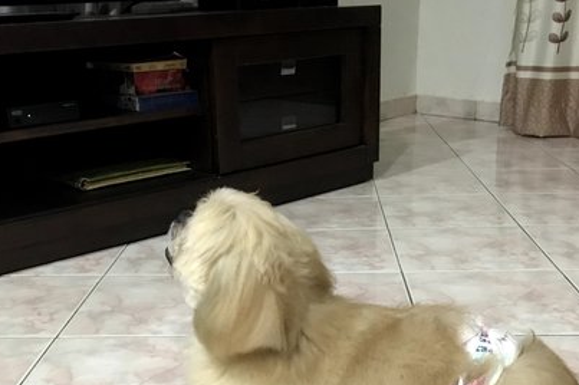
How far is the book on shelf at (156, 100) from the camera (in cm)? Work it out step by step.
Opposite edges: (116, 105), (197, 98)
True span ≈ 24.1 cm
Apparent span = √((197 − 116)² + (105 − 98)²) = 81 px
Focal length ≈ 780 px
Depth = focal length × true span / apparent span = 780 × 24.1 / 81 = 232.1 cm
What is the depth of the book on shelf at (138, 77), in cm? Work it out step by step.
Opposite edges: (89, 71), (187, 63)
True span ≈ 29.1 cm
Apparent span = √((187 − 89)² + (71 − 63)²) = 98 px
Depth = focal length × true span / apparent span = 780 × 29.1 / 98 = 231.6 cm
